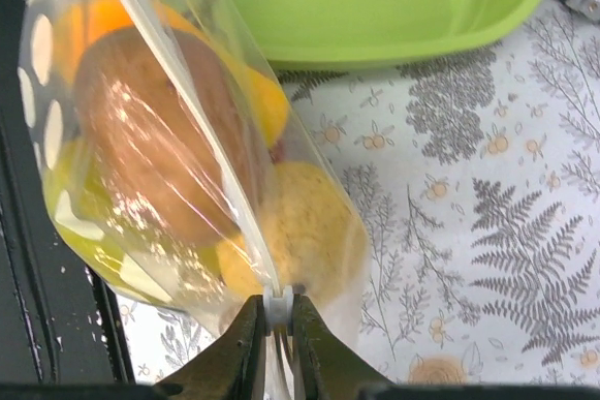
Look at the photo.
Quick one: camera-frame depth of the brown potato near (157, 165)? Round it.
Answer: 16 centimeters.
